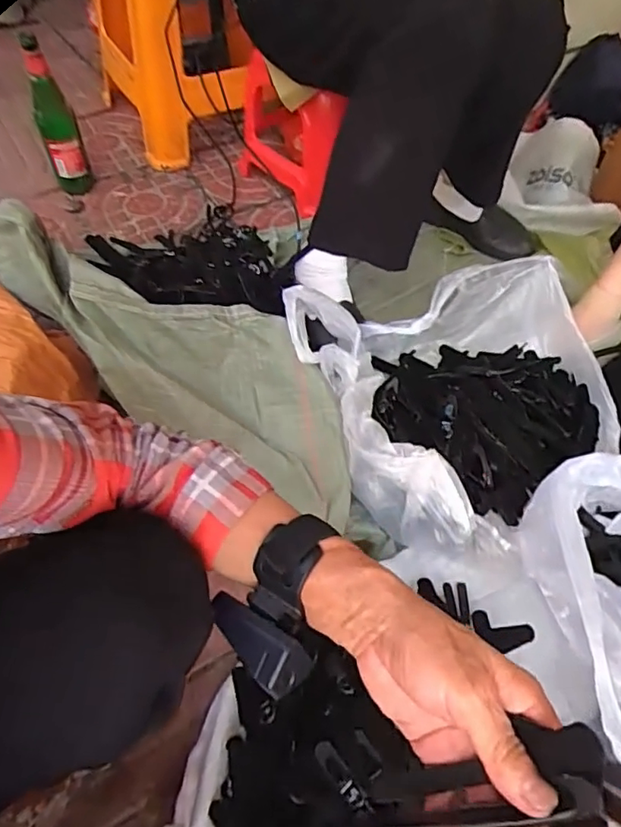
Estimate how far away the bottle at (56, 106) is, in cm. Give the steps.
Opposite edges: (22, 32), (84, 195)
Physical size ~ 31.5 cm
Size in the image = sqrt((84 - 22)**2 + (195 - 32)**2) = 174 px
Focal length ~ 570 px
Distance from the camera = focal length * physical size / size in the image = 570 * 31.5 / 174 = 103.2 cm
